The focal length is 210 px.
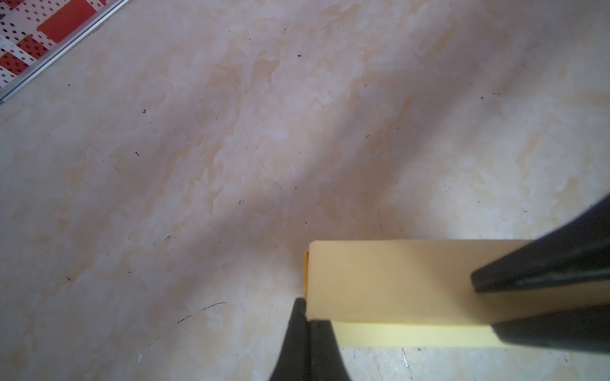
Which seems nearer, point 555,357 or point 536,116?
point 555,357

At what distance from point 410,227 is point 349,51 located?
0.20 m

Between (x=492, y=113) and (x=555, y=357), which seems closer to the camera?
(x=555, y=357)

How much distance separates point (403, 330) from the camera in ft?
0.27

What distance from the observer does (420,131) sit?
231mm

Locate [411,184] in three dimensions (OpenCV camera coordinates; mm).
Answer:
(104, -3, 220)

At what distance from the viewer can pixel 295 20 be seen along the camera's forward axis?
0.868ft

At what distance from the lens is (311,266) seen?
0.329ft

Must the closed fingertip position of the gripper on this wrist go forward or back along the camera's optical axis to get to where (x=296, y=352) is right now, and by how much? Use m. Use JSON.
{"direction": "back", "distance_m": 0.030}

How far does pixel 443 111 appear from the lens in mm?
235

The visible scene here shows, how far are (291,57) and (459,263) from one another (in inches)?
9.96

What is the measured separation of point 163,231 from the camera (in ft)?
0.71

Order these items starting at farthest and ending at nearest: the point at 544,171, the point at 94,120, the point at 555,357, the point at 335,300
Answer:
the point at 94,120 > the point at 544,171 > the point at 555,357 > the point at 335,300

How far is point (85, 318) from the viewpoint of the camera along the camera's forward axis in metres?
0.20

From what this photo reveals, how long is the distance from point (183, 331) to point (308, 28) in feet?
1.09

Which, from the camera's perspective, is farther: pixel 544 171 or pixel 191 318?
pixel 544 171

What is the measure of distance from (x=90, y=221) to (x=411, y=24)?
1.349 feet

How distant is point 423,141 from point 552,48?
0.19m

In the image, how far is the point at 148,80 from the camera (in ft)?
0.83

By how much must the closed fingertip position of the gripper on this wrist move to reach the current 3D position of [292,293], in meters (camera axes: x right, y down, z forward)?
(-0.016, 0.041, 0.107)

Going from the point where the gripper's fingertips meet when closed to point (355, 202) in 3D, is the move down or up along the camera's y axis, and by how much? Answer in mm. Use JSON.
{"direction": "up", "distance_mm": 37}

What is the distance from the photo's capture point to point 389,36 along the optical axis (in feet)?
0.84

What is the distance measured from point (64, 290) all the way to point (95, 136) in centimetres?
15.0

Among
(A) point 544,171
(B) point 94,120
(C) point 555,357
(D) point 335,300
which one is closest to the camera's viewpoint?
(D) point 335,300

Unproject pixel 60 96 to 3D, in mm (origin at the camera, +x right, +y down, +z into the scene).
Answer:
(-291, -101, 251)

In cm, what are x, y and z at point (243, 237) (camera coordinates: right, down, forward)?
(-6.6, 4.6, 21.3)

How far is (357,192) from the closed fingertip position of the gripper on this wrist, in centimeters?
14.2
